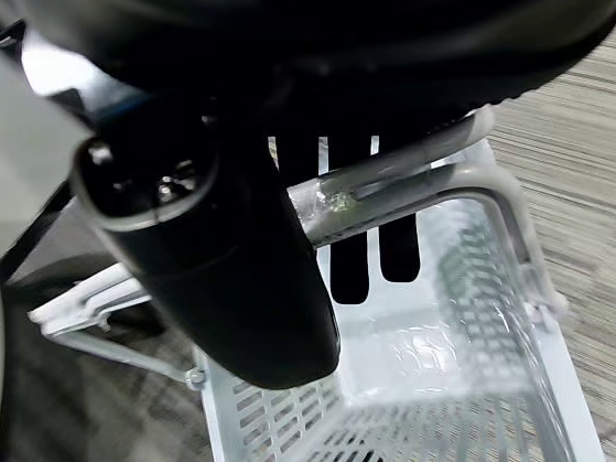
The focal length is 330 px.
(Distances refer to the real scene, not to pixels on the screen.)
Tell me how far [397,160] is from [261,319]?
0.06 metres

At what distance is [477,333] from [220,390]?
309mm

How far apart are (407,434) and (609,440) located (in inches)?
16.85

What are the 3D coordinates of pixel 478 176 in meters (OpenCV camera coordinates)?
(0.059, -0.019, 0.114)

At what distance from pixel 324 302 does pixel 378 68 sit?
5.3 cm

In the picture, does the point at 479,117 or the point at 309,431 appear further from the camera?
the point at 309,431

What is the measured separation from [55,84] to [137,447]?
3.083 ft

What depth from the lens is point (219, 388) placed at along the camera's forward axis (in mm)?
309

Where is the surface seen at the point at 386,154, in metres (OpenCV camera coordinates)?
(0.022, -0.022, 0.094)

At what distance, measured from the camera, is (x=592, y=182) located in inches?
26.23

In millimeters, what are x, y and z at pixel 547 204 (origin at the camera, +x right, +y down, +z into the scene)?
(495, -55, 673)

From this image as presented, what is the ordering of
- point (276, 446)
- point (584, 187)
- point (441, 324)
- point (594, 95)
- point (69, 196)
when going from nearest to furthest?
point (276, 446), point (441, 324), point (584, 187), point (594, 95), point (69, 196)

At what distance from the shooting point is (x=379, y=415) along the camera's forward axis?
1.204 ft

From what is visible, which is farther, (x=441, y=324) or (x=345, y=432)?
(x=441, y=324)

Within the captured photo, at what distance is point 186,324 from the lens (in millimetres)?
67

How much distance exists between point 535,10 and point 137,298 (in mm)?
219

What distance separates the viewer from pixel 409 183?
0.315 feet

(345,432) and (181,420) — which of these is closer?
(345,432)

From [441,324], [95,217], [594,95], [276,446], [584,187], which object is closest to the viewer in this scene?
[95,217]

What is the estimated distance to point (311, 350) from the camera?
8.0cm

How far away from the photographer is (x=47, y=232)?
1029 millimetres

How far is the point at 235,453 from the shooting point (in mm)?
295

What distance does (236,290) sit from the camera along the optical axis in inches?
2.54
